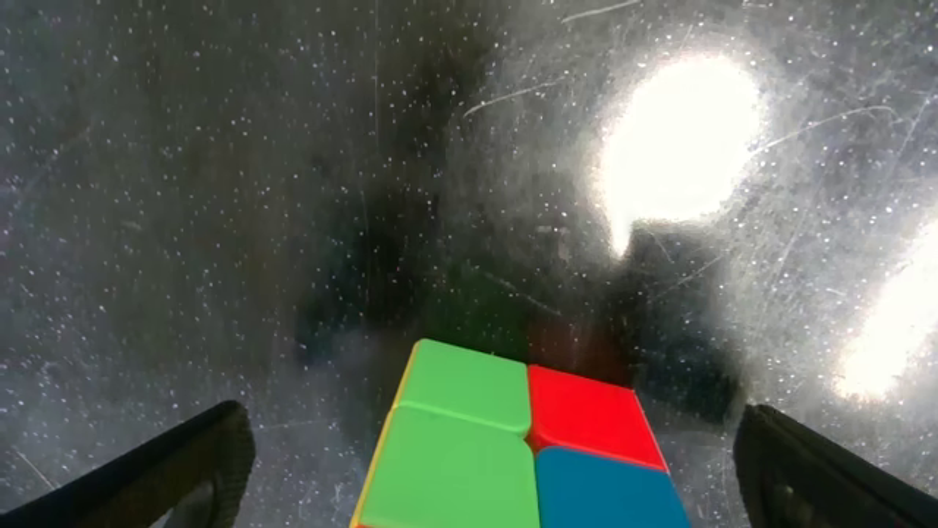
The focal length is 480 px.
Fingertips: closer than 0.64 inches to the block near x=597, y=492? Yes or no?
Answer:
no
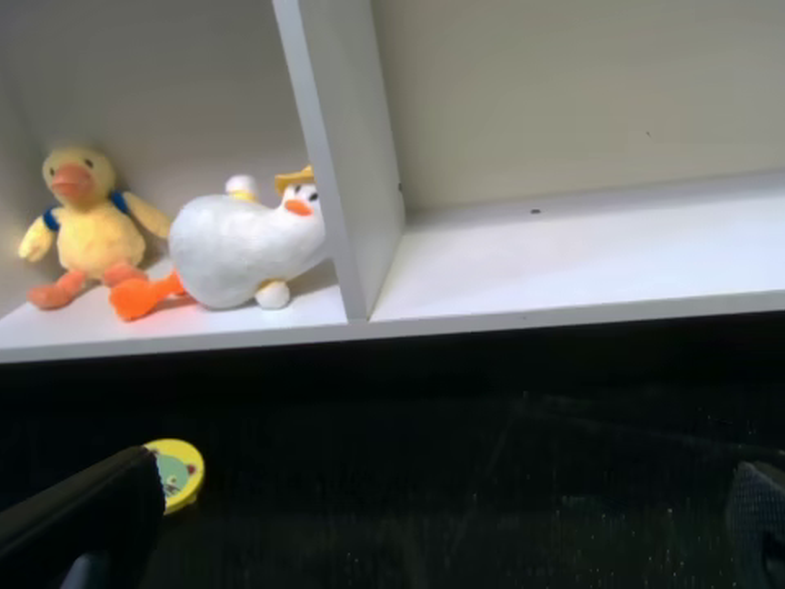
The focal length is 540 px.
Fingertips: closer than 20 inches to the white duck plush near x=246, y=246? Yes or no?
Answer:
yes
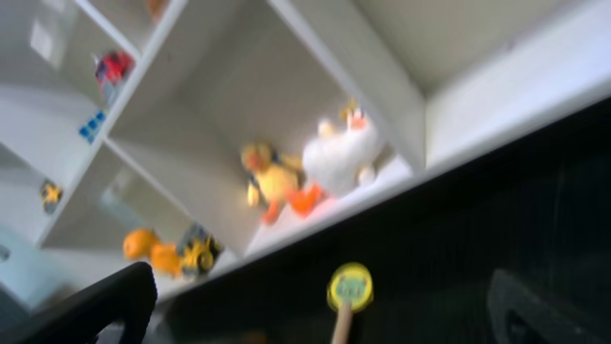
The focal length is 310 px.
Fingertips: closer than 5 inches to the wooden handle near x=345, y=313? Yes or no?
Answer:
no
